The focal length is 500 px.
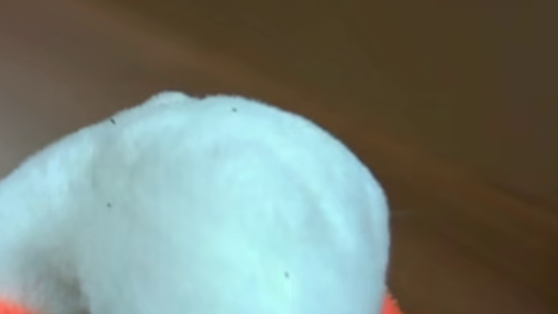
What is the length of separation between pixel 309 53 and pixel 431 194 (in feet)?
0.66

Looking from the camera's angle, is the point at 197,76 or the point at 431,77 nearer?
the point at 431,77

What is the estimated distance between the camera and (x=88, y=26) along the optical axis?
0.60 metres

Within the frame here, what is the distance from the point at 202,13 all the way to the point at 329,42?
15.6 cm

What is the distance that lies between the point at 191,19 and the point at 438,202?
348mm

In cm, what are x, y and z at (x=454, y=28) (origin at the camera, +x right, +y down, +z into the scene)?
(15.6, -11.6, 46.5)

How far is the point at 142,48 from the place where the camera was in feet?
1.95

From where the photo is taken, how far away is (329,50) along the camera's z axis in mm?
538

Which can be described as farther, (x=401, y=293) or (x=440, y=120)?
(x=440, y=120)

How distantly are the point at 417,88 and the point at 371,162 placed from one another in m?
0.09

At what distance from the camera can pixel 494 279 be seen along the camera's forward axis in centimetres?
50.3

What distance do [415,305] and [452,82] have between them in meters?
0.22

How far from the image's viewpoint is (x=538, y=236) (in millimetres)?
547

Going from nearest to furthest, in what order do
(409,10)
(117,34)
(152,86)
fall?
(409,10), (152,86), (117,34)

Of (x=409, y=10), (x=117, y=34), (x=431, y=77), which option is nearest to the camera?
(x=409, y=10)

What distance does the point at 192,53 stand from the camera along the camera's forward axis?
60.5 centimetres

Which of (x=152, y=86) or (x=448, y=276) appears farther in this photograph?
(x=152, y=86)

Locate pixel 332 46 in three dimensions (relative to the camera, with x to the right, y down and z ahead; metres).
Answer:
(0.055, -0.116, 0.536)

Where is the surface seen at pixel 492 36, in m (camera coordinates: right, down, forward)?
(0.186, -0.106, 0.455)

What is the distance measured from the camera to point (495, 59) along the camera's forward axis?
1.544ft

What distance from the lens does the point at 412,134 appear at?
57.8cm

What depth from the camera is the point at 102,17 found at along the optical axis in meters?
0.61

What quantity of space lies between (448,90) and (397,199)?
122mm
